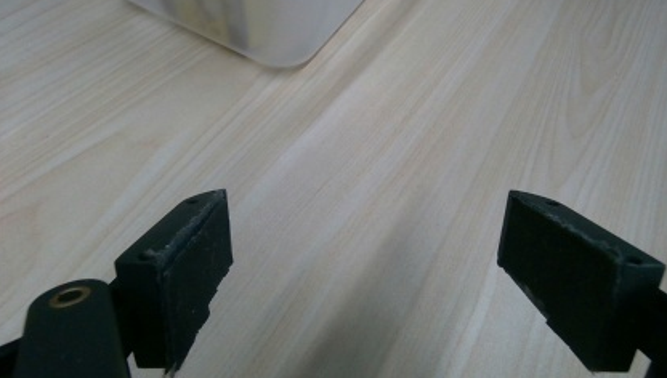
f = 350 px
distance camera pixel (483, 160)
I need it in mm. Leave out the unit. 177
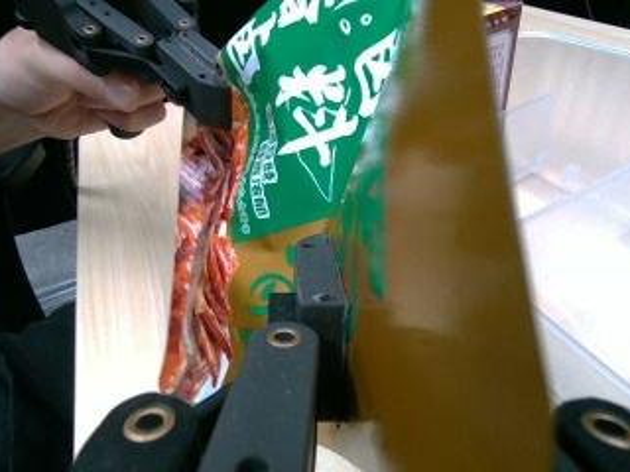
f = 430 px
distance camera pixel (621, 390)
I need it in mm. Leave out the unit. 157
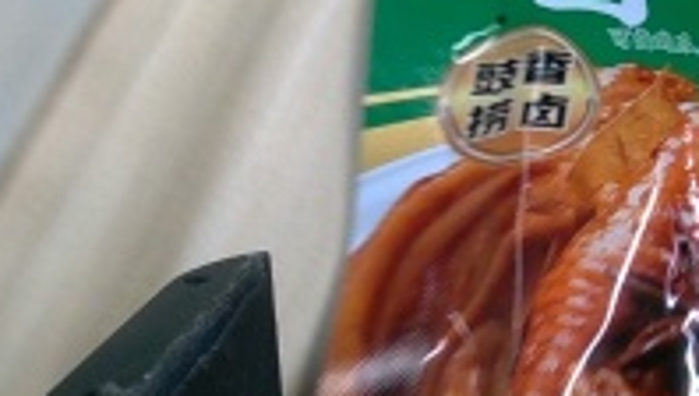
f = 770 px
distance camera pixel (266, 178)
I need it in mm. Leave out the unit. 131
